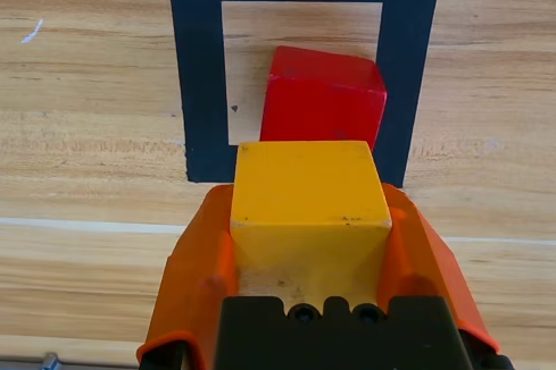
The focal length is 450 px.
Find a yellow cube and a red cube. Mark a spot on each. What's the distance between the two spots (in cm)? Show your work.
Yellow cube: at (309, 219), depth ≈ 11.8 cm
Red cube: at (324, 97), depth ≈ 14.9 cm
Difference across the image ≈ 3.8 cm
Depth difference = 14.9 − 11.8 = 3.1 cm
Total distance = √(difference across the image² + depth difference²) = √(3.8² + 3.1²) = 4.9 cm
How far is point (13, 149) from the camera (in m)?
0.210
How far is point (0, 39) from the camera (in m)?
0.184
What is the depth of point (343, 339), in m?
0.074
